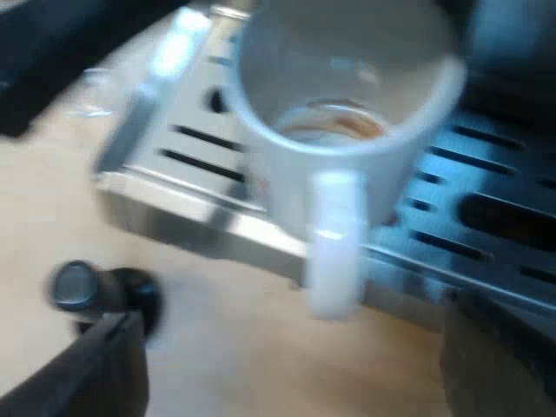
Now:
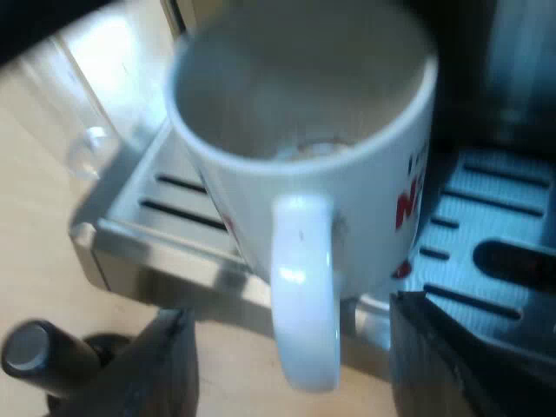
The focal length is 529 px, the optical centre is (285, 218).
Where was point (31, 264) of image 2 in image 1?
[43, 201]
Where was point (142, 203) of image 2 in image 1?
[160, 152]
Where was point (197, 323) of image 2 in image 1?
[207, 258]
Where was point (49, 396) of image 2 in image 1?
[80, 322]
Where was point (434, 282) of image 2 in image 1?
[421, 231]
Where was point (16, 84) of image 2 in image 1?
hidden
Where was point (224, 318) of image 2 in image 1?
[237, 256]
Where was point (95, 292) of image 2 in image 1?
[109, 229]
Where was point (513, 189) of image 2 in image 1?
[491, 151]
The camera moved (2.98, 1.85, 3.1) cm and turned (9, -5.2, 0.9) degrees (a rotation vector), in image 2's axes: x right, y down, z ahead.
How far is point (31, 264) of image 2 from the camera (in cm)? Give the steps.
Same point in image 1: (43, 201)
Lens distortion: small
Corrected for the turn = (43, 201) rotated by (-9, 5.2, -0.9) degrees = (98, 287)
Disparity in x = 98 - 31 = 67 px
Pixels from centre = 98 - 285 = -187 px
Depth = (focal length * move right - pixels from centre * move ahead) / disparity = (529 * 2.98 - (-187) * 3.1) / 67 = (1576.42 - (-579.7)) / 67 = 2156.12 / 67 = 32.2 cm
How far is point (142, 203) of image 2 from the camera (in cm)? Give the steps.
Same point in image 1: (160, 152)
Lens distortion: small
Corrected for the turn = (160, 152) rotated by (-9, 5.2, -0.9) degrees = (210, 237)
Disparity in x = 210 - 142 = 68 px
Pixels from centre = 210 - 285 = -75 px
Depth = (focal length * move right - pixels from centre * move ahead) / disparity = (529 * 2.98 - (-75) * 3.1) / 68 = (1576.42 - (-232.5)) / 68 = 1808.92 / 68 = 26.6 cm
